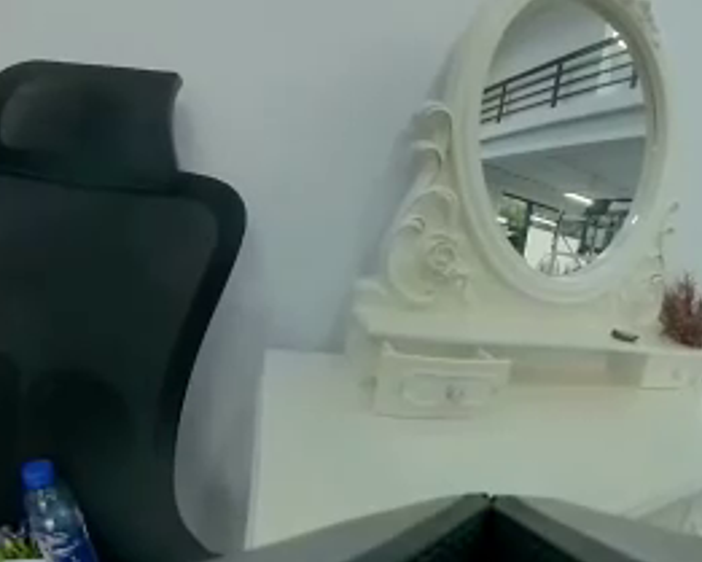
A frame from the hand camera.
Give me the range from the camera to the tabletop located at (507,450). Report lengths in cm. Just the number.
40.7
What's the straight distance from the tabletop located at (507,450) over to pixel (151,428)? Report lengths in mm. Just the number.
448
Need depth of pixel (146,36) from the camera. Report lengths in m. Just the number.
0.614
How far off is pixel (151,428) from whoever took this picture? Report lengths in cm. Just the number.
52.3
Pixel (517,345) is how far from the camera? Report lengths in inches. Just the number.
21.7
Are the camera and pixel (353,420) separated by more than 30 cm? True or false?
true
